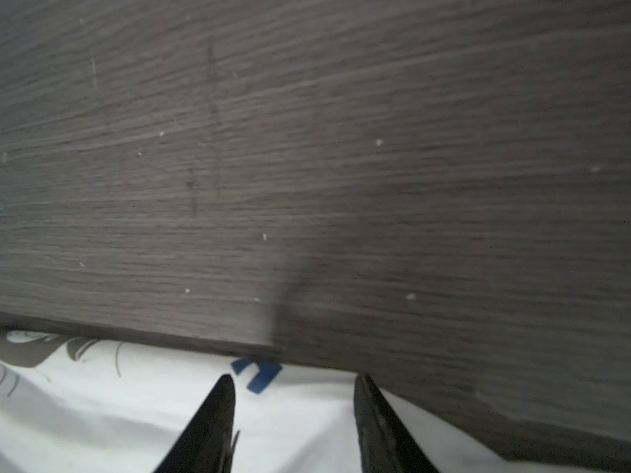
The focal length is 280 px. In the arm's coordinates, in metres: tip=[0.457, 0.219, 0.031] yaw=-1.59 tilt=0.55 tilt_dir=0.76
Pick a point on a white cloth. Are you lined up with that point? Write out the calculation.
White cloth: at (87, 408)
Where the gripper would land: (310, 365)
Gap right in the picture ≈ -0.119 m
Gap up in the picture ≈ -0.043 m
Picture right, in the arm's axes = (cos(yaw), sin(yaw)) = (cos(-1.59), sin(-1.59)) = (-0.019, -1.000)
Picture up, in the arm's axes = (-sin(yaw), cos(yaw)) = (1.000, -0.019)
Move = gap right × picture right + gap up × picture up = -0.119 × (-0.019, -1.000) + (-0.043) × (1.000, -0.019) = (-0.041, 0.120) m
Goal = tip + move = (0.457, 0.219) + (-0.041, 0.120) = (0.416, 0.339) m
Distance to move = √((-0.041)² + 0.120²) = 0.127 m
Lined up (within 0.02 m)? 0.127 ≥ 0.02, so no
